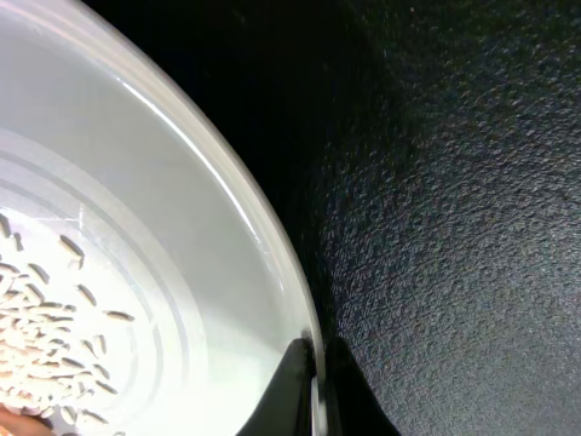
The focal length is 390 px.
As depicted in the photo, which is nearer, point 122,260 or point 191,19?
point 191,19

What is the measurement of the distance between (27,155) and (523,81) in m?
0.105

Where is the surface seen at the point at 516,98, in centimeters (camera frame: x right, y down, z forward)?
(4.3, -2.3, 7.1)

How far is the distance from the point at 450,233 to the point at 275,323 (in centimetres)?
4.9

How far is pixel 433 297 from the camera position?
3.64 inches

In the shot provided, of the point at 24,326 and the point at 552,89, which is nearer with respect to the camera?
the point at 552,89

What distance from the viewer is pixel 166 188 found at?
3.58 inches

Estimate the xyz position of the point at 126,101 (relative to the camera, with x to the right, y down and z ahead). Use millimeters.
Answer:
(-34, -24, 85)

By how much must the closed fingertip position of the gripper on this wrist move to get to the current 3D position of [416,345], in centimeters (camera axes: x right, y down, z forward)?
(2.6, -0.1, 0.5)

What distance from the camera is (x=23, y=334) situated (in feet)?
0.365

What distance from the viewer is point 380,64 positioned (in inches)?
2.89

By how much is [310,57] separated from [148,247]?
2.27 inches

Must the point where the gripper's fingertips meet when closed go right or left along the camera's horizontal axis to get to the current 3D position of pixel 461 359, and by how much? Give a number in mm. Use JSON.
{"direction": "right", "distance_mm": 38}

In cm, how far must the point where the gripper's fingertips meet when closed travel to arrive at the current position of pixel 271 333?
1.4

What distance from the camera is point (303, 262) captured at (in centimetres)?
9.5

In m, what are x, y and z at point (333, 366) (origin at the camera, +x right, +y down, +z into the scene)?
(0.008, 0.029, 0.076)

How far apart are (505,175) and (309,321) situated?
2.17 inches

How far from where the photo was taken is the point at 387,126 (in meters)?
0.078

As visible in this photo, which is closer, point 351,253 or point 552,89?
point 552,89

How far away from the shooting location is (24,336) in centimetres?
11.1

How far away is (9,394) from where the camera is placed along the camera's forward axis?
0.395 feet

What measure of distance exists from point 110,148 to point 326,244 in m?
0.052

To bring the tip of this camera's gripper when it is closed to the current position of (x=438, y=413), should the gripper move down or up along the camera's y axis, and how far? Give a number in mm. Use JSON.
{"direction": "down", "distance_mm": 22}

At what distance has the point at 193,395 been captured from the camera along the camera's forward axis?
11.4 cm

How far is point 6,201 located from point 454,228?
0.104 meters
